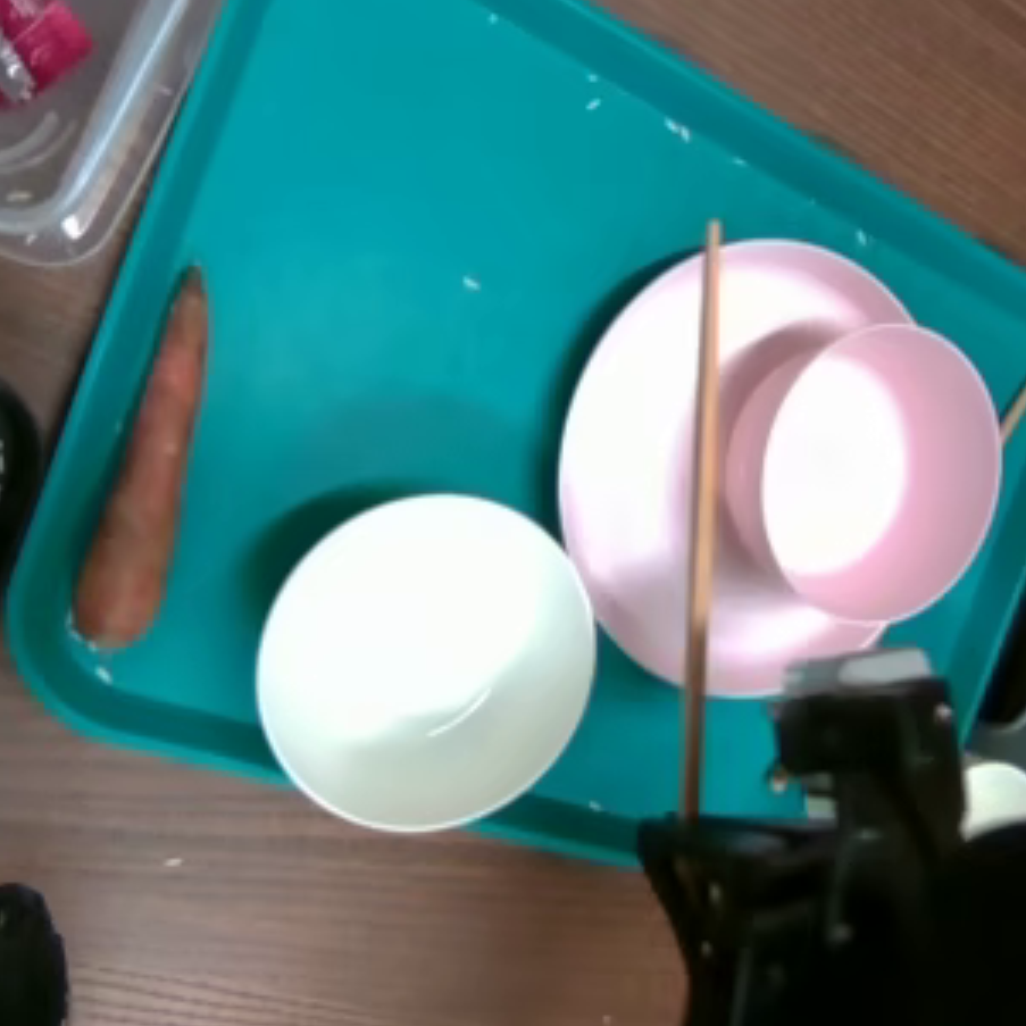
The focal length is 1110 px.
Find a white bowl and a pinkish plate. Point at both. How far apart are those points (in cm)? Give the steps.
White bowl: at (427, 656), depth ≈ 40.7 cm
Pinkish plate: at (806, 298), depth ≈ 45.4 cm
Difference in the image plane ≈ 20.5 cm
Depth difference = 45.4 − 40.7 = 4.7 cm
Total distance = √(difference in the image plane² + depth difference²) = √(20.5² + 4.7²) = 21.0 cm
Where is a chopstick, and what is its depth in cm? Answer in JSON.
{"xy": [707, 335], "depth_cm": 43.5}
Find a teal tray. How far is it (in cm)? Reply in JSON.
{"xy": [458, 158], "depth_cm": 40.0}
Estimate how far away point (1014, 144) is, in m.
0.504
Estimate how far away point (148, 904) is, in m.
0.405
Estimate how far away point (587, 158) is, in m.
0.420
